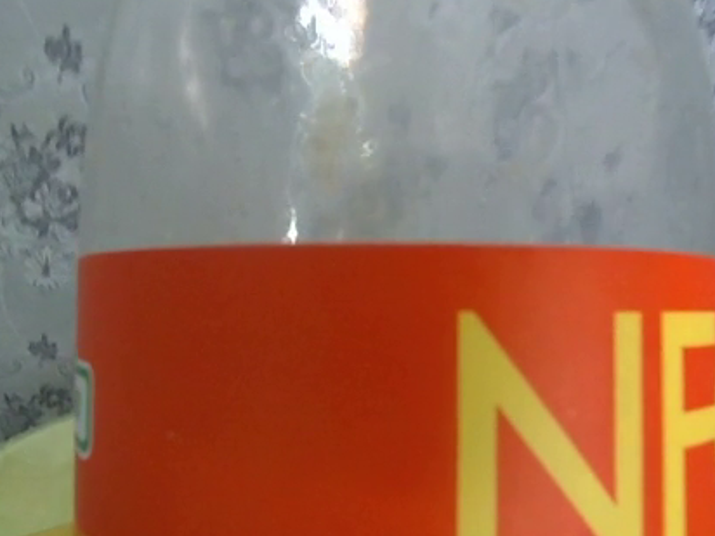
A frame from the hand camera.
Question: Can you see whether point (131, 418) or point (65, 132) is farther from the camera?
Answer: point (65, 132)

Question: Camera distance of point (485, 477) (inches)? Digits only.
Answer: 1.8

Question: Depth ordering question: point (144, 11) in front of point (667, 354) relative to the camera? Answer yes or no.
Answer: no

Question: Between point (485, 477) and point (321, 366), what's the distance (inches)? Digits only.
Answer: 0.5

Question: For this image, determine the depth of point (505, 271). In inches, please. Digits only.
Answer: 1.8

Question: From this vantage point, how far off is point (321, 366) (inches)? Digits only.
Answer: 1.8

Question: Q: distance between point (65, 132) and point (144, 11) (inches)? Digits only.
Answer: 2.0

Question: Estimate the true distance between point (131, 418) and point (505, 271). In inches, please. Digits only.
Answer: 1.2

